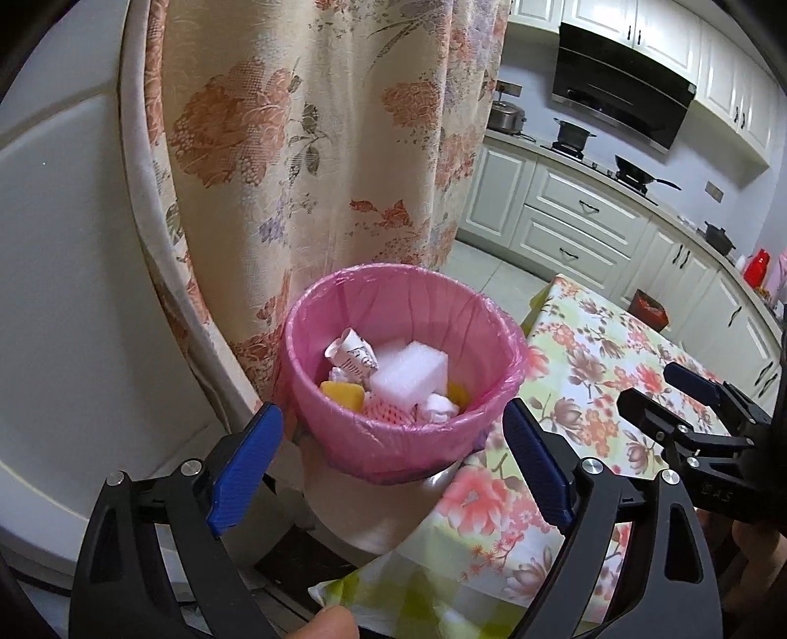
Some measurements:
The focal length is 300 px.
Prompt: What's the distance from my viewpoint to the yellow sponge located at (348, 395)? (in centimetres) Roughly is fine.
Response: The yellow sponge located at (348, 395) sits about 34 centimetres away.

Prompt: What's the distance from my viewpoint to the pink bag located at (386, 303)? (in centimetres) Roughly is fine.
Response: The pink bag located at (386, 303) sits about 42 centimetres away.

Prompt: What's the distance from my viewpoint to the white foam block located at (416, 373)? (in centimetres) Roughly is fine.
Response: The white foam block located at (416, 373) sits about 33 centimetres away.

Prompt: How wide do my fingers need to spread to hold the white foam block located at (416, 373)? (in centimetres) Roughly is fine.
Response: About 6 centimetres, judging by the image.

